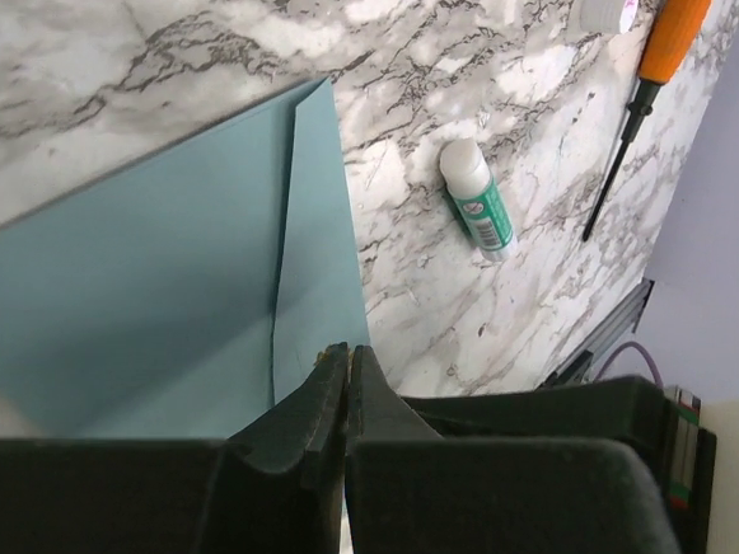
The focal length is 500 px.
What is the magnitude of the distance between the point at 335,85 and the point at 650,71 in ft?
0.94

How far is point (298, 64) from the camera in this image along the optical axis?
0.14 meters

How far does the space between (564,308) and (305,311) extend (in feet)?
1.07

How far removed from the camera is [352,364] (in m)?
0.13

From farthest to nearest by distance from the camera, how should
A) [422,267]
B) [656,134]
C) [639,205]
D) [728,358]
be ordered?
[728,358] > [639,205] > [656,134] > [422,267]

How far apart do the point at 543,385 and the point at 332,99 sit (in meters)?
0.42

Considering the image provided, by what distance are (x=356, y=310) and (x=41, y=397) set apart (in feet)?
0.38

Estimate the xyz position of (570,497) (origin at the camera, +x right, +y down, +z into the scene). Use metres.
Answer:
(0.013, 0.014, 0.031)

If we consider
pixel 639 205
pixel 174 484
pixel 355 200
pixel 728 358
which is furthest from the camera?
pixel 728 358

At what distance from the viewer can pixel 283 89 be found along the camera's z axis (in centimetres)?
14.0

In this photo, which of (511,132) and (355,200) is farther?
(511,132)

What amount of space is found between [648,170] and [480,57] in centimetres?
35.5

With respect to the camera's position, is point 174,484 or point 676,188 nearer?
point 174,484

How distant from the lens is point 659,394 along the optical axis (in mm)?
144

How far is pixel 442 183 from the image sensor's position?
217mm

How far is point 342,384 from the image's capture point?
111 millimetres

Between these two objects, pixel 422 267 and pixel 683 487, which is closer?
pixel 683 487

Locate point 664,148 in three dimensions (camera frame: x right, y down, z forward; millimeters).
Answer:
(296, -129, 497)

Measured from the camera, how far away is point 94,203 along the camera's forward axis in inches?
4.46

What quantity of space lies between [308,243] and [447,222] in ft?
0.28

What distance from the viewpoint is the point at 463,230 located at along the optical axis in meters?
0.25

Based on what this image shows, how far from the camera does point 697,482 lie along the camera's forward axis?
5.26 inches

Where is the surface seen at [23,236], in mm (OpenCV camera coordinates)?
(-73, -8, 105)
